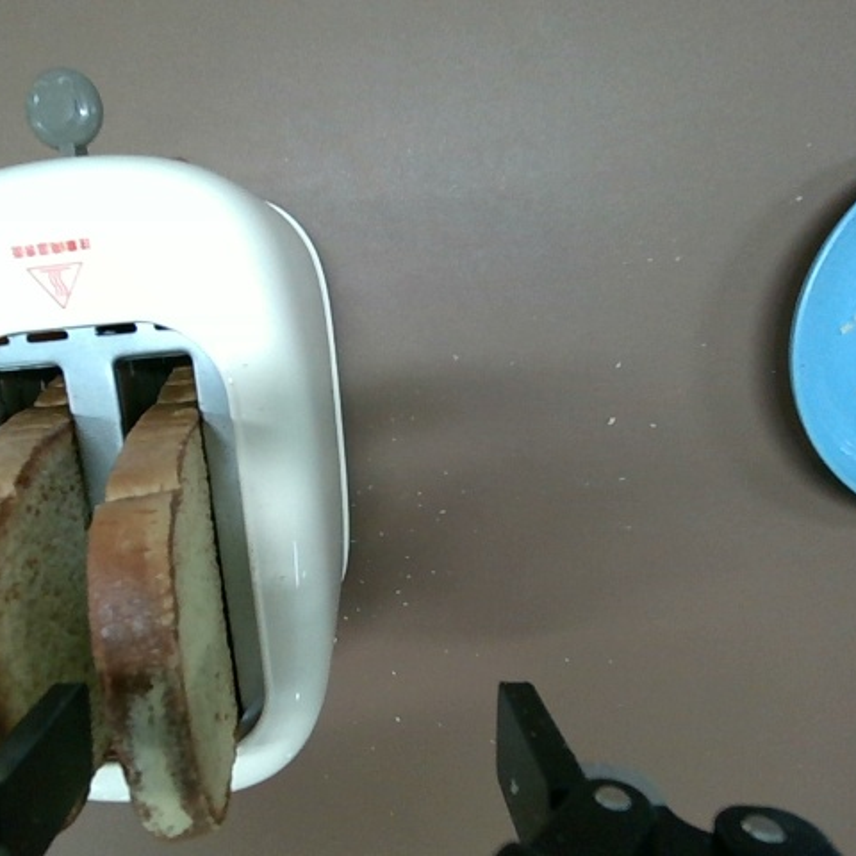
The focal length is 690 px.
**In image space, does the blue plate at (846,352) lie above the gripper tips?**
yes

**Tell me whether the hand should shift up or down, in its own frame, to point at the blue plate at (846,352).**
up

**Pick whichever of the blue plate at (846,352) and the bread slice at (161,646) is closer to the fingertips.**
the bread slice

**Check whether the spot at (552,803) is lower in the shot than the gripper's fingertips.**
yes

